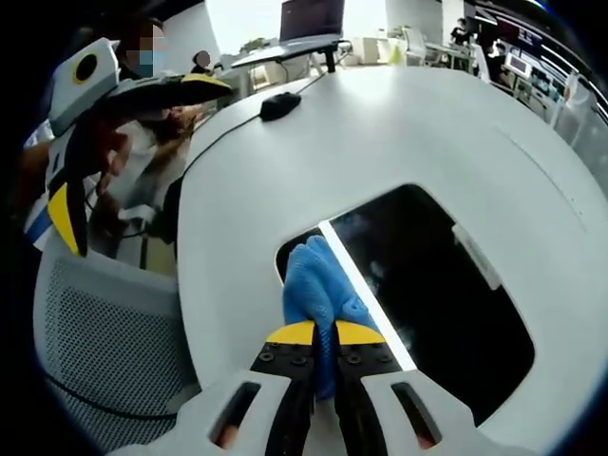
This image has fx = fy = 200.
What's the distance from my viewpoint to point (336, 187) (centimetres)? I'd say 20.2 centimetres.
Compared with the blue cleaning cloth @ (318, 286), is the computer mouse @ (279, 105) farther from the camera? yes
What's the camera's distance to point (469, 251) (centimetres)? Point (469, 251) sits about 13.6 centimetres away.
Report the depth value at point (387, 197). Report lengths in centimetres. It's about 18.1 centimetres away.
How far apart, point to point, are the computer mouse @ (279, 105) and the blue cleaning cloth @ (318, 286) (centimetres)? approx 33.6 centimetres
